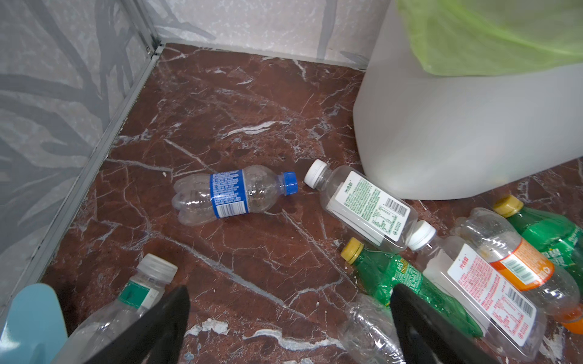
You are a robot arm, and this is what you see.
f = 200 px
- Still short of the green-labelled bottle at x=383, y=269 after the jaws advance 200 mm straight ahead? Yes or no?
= No
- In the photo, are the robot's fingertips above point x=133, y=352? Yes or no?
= Yes
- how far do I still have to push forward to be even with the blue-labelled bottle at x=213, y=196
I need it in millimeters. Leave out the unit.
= 155
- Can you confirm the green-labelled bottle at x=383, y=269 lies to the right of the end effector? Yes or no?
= Yes
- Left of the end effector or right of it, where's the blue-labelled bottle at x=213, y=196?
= left
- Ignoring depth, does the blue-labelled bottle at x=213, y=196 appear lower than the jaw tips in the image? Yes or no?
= No
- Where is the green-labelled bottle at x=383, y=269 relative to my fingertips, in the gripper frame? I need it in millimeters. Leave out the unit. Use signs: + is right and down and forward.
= (118, 117, 118)
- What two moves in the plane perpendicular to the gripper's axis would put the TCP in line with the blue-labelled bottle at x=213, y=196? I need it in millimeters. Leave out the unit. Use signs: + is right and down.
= (-91, 39)
